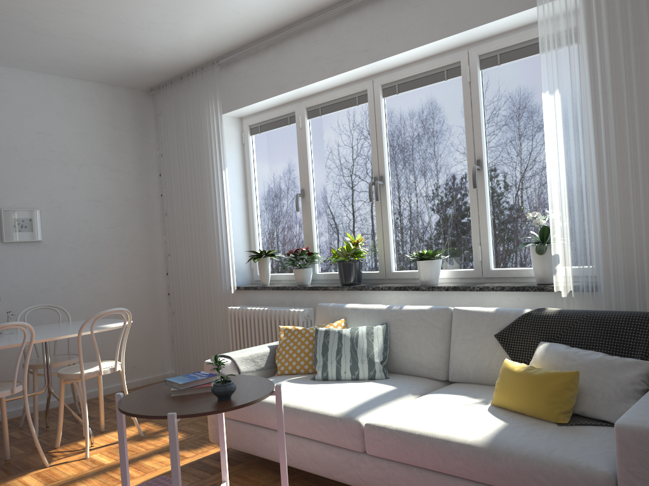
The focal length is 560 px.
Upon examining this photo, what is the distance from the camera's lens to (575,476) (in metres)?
1.90

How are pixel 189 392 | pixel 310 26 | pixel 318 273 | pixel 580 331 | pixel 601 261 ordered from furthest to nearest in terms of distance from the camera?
1. pixel 318 273
2. pixel 310 26
3. pixel 601 261
4. pixel 580 331
5. pixel 189 392

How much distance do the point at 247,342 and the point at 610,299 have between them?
2728 mm

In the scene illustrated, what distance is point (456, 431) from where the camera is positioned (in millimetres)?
2273

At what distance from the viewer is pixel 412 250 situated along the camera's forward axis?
13.0 ft

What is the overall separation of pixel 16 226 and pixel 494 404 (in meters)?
4.04

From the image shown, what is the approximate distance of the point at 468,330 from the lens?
2999 millimetres

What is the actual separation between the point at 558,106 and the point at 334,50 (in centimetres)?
172

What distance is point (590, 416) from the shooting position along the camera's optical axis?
7.37ft

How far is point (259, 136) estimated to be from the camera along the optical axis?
499cm

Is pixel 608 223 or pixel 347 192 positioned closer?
pixel 608 223

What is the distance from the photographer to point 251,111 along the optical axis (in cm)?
489

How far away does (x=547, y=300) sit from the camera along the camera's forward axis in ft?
10.1

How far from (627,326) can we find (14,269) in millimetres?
4485

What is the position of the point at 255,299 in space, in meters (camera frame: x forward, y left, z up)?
(4.75, 0.58, -0.39)

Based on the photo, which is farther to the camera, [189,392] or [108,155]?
[108,155]

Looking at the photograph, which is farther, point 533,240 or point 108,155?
point 108,155

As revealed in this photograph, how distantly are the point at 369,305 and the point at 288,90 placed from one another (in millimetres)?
1879

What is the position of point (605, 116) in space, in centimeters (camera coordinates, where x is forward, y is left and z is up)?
(276, -138, 67)

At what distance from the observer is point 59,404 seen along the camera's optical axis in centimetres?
375

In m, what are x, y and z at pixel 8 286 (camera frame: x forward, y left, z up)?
(4.63, 2.60, -0.28)

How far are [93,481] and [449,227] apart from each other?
8.69ft

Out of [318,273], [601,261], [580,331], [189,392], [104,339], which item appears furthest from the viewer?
[104,339]
